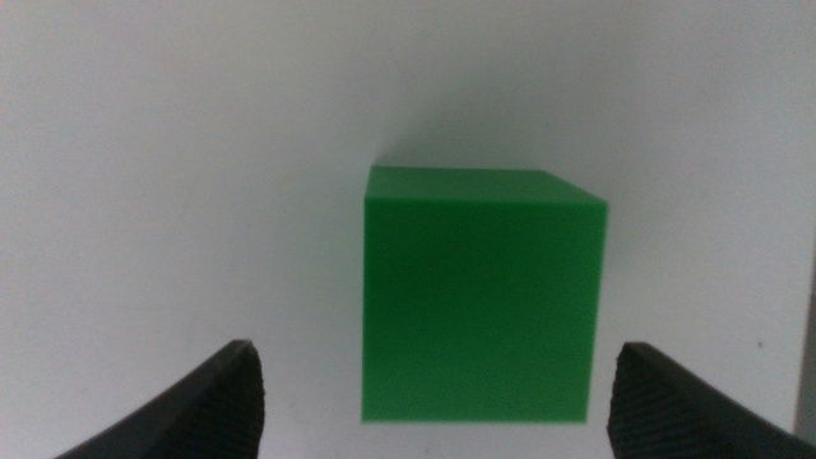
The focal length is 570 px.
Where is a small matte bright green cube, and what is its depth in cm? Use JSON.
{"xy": [478, 296], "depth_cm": 11.6}
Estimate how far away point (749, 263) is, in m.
0.167
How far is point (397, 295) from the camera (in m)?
0.115
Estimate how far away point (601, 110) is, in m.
0.156
